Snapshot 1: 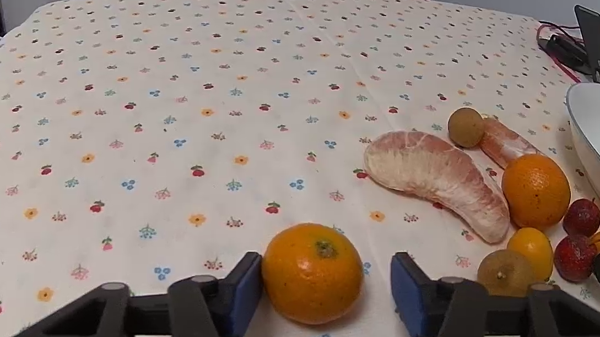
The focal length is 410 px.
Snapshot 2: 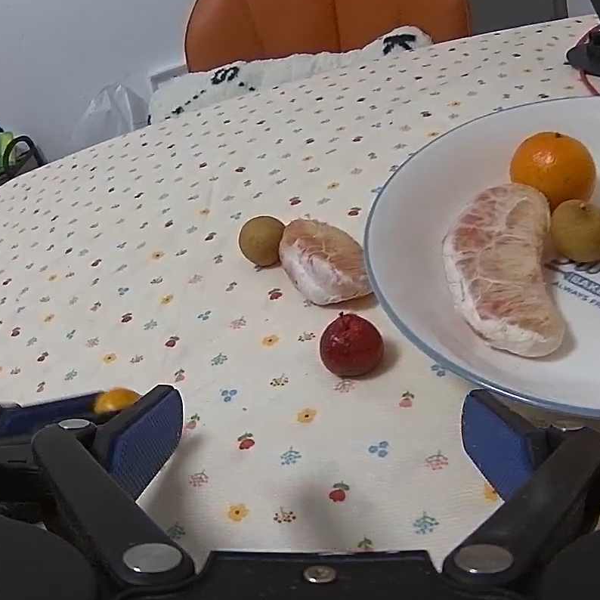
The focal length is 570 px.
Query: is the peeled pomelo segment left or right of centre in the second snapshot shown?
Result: right
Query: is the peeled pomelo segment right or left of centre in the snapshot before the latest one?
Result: right
